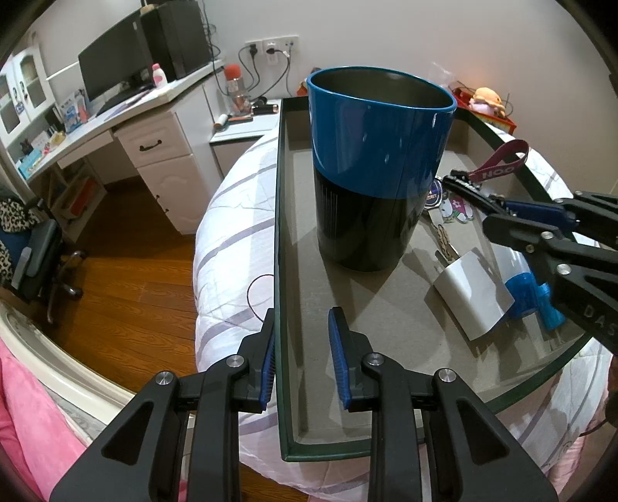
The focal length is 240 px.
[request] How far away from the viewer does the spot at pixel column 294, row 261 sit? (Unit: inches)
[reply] Roughly 6.4 in.
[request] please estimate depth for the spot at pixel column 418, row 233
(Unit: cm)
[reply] Approximately 16.8 cm.
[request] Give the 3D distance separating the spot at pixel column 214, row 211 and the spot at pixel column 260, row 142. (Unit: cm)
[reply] Looks like 12.1 cm.
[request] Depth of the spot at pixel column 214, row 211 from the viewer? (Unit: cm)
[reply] 20.8 cm or so.
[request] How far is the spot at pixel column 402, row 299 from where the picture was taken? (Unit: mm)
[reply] 141 mm.
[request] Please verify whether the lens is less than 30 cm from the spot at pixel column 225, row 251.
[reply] yes
